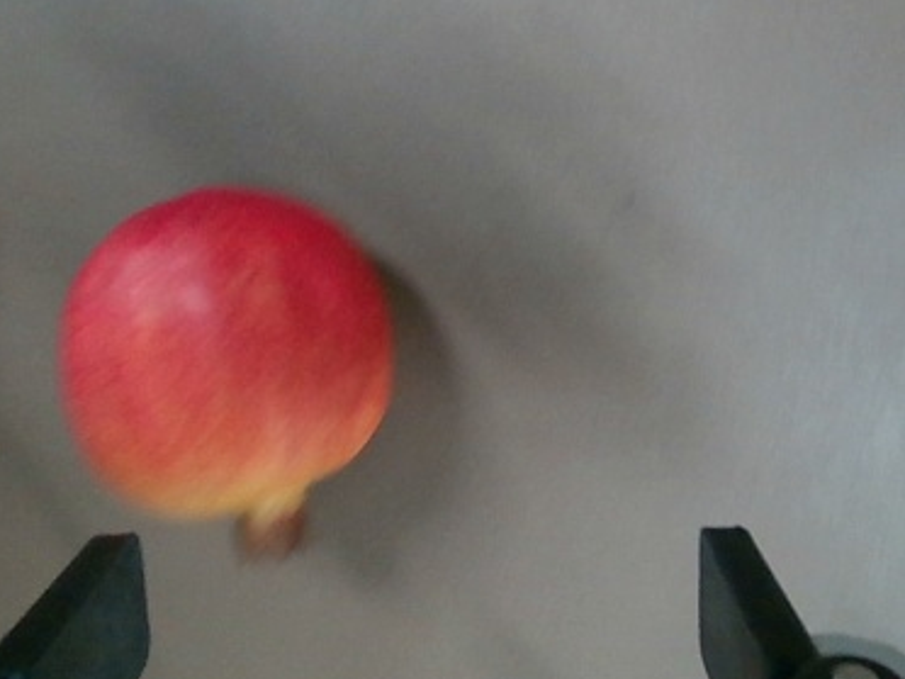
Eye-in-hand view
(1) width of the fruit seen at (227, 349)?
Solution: Best guess: 7.7cm.
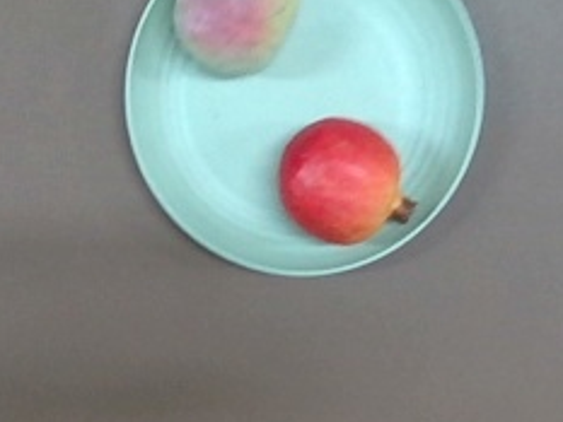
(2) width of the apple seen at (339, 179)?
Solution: Best guess: 7.3cm.
